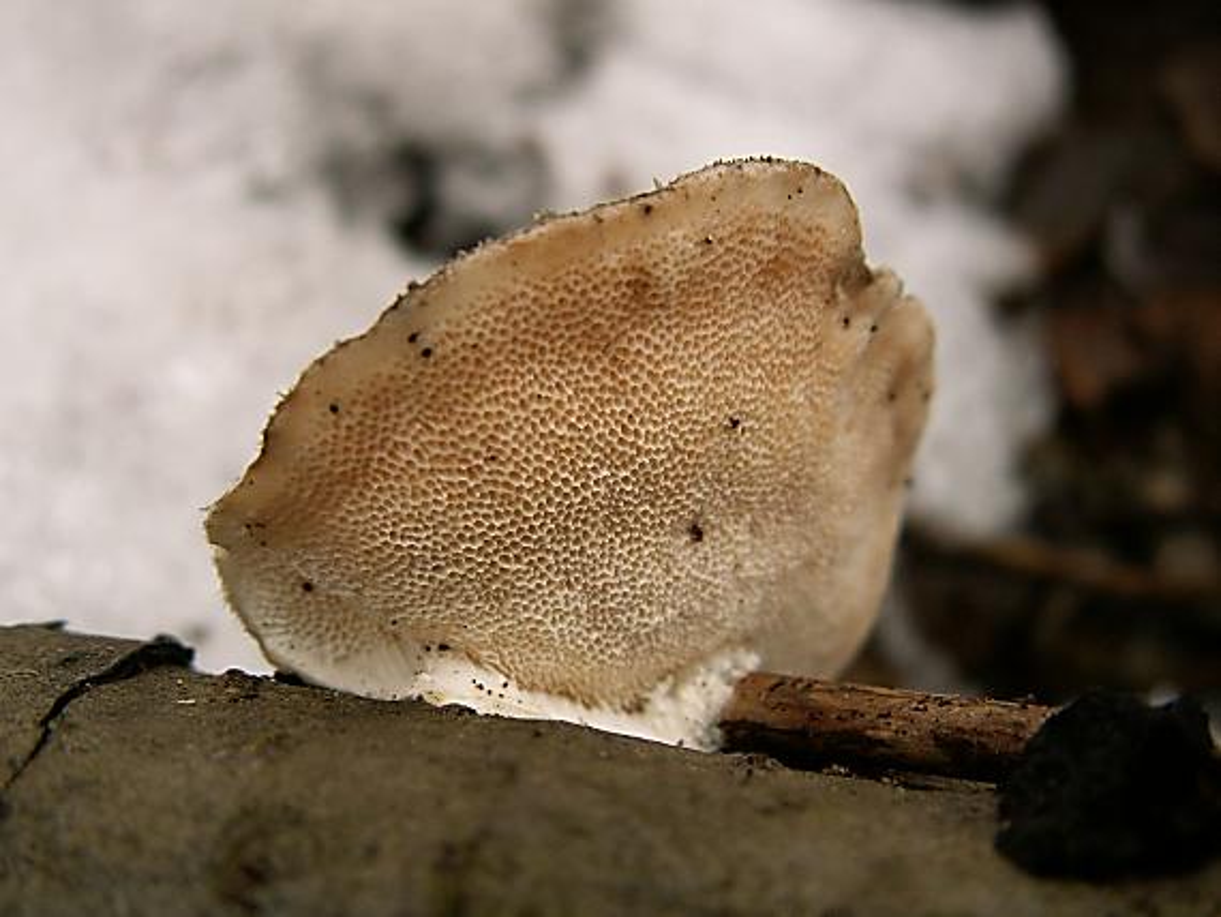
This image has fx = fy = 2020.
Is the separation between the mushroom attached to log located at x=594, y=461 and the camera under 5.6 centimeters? No.
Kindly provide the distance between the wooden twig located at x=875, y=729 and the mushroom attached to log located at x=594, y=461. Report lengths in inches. 0.9 inches.
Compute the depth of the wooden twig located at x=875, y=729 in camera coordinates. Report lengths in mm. 111 millimeters.
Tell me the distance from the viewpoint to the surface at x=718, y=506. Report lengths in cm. 11.4 centimeters.
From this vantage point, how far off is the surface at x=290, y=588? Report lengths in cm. 11.2 centimeters.
